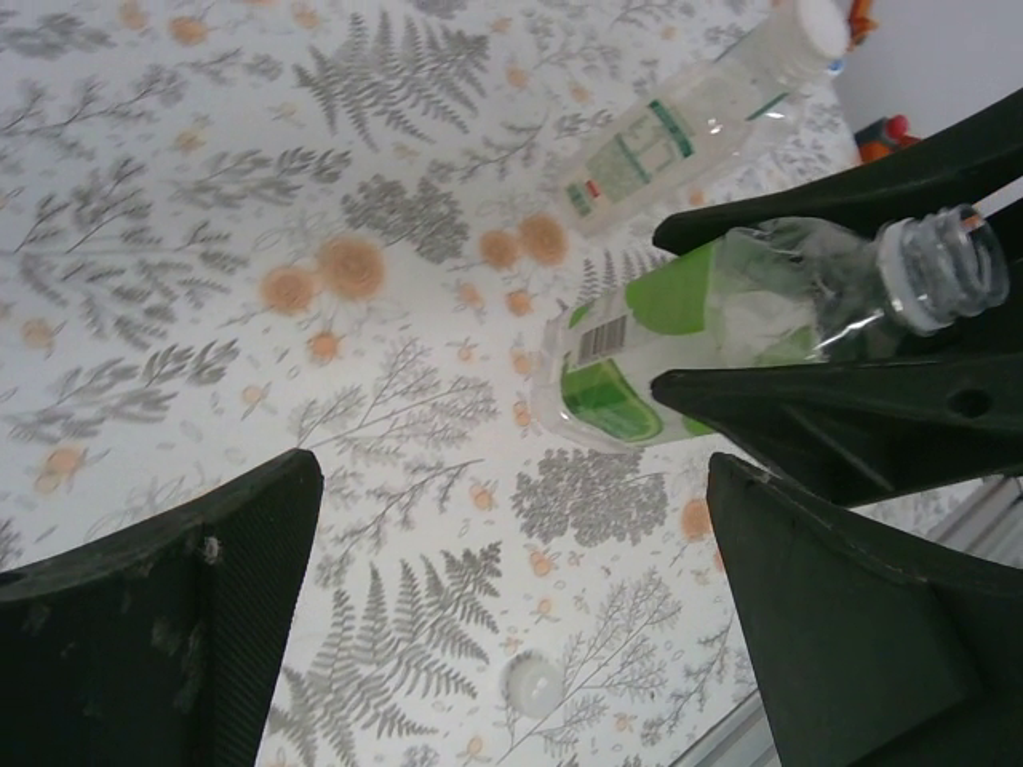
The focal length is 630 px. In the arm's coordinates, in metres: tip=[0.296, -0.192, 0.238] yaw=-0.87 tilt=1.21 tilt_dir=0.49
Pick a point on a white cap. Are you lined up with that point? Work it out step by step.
White cap: at (804, 31)
Where the gripper would land if it went straight down: (314, 522)
Error right in the picture ≈ 0.171 m
Error up in the picture ≈ 0.231 m
Picture right, in the arm's axes = (cos(yaw), sin(yaw)) = (cos(-0.87), sin(-0.87)) = (0.645, -0.764)
Picture up, in the arm's axes = (-sin(yaw), cos(yaw)) = (0.764, 0.645)
Move = error right × picture right + error up × picture up = 0.171 × (0.645, -0.764) + 0.231 × (0.764, 0.645) = (0.287, 0.018) m
Target = tip + move = (0.296, -0.192) + (0.287, 0.018) = (0.583, -0.174) m
Distance to move = √(0.287² + 0.018²) = 0.288 m
Lined up (within 0.02 m)? 0.288 ≥ 0.02, so no
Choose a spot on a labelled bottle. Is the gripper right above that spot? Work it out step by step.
Labelled bottle: at (787, 291)
Where the gripper would land if it went straight down: (314, 522)
Error right in the picture ≈ 0.078 m
Error up in the picture ≈ 0.053 m
Picture right, in the arm's axes = (cos(yaw), sin(yaw)) = (cos(-0.87), sin(-0.87)) = (0.645, -0.764)
Picture up, in the arm's axes = (-sin(yaw), cos(yaw)) = (0.764, 0.645)
Move = error right × picture right + error up × picture up = 0.078 × (0.645, -0.764) + 0.053 × (0.764, 0.645) = (0.091, -0.025) m
Target = tip + move = (0.296, -0.192) + (0.091, -0.025) = (0.387, -0.217) m
Distance to move = √(0.091² + (-0.025)²) = 0.094 m
Lined up (within 0.02 m)? 0.094 ≥ 0.02, so no
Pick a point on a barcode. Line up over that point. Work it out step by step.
Barcode: at (605, 339)
Where the gripper would land if it went straight down: (314, 522)
Error right in the picture ≈ 0.062 m
Error up in the picture ≈ 0.059 m
Picture right, in the arm's axes = (cos(yaw), sin(yaw)) = (cos(-0.87), sin(-0.87)) = (0.645, -0.764)
Picture up, in the arm's axes = (-sin(yaw), cos(yaw)) = (0.764, 0.645)
Move = error right × picture right + error up × picture up = 0.062 × (0.645, -0.764) + 0.059 × (0.764, 0.645) = (0.085, -0.009) m
Target = tip + move = (0.296, -0.192) + (0.085, -0.009) = (0.381, -0.201) m
Distance to move = √(0.085² + (-0.009)²) = 0.085 m
Lined up before the move (within 0.02 m)? 0.085 ≥ 0.02, so no
